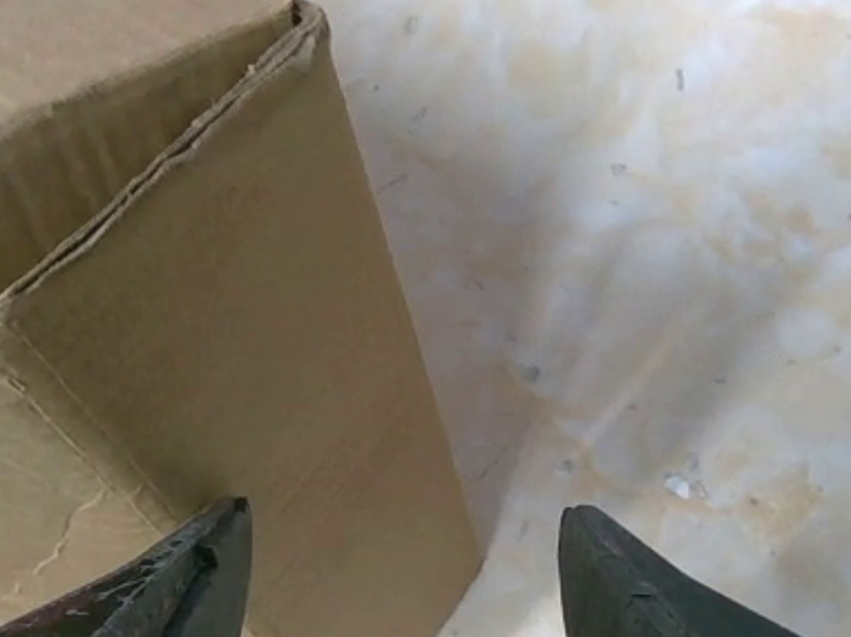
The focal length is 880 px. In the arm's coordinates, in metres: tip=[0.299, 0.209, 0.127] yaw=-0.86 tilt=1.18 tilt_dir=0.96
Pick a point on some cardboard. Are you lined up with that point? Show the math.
Cardboard: pixel (101, 112)
Going straight down, the gripper lands at: (605, 567)
Gap right in the image: about -0.016 m
Gap up in the image: about 0.055 m
Image right, in the arm's axes = (cos(yaw), sin(yaw)) = (cos(-0.86), sin(-0.86)) = (0.652, -0.758)
Image up, in the arm's axes = (-sin(yaw), cos(yaw)) = (0.758, 0.652)
Move = gap right * image right + gap up * image up = -0.016 * (0.652, -0.758) + 0.055 * (0.758, 0.652) = (0.031, 0.048) m
Goal = tip + move = (0.299, 0.209) + (0.031, 0.048) = (0.330, 0.257) m
Distance to move = sqrt(0.031^2 + 0.048^2) = 0.057 m
Lined up (within 0.02 m)? 0.057 >= 0.02, so no
